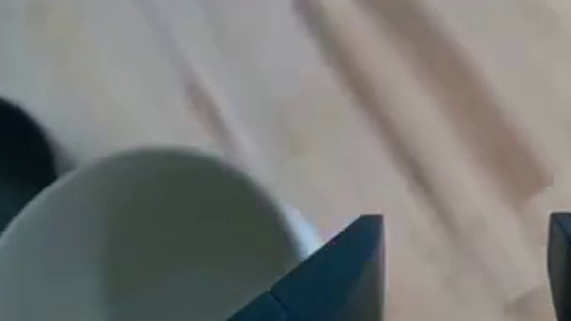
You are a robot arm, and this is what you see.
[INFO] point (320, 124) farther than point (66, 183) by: 6 in
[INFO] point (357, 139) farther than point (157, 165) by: 6 in
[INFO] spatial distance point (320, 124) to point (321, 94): 1 in
